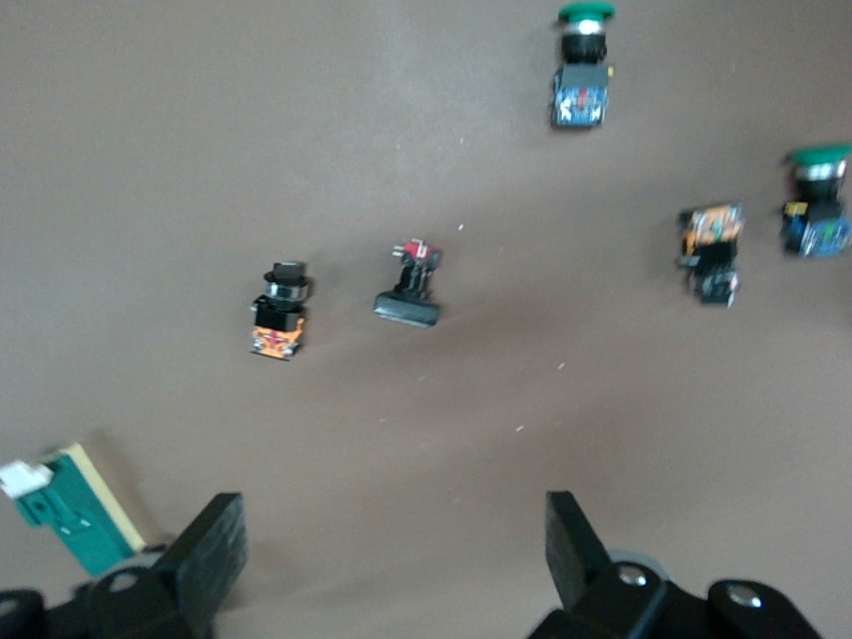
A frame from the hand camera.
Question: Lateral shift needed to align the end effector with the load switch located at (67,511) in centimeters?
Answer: 30.4 cm to the left

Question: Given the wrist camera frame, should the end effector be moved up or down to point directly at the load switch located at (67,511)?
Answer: Down

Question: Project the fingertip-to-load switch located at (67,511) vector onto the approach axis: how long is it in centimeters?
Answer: Approximately 27.3 cm

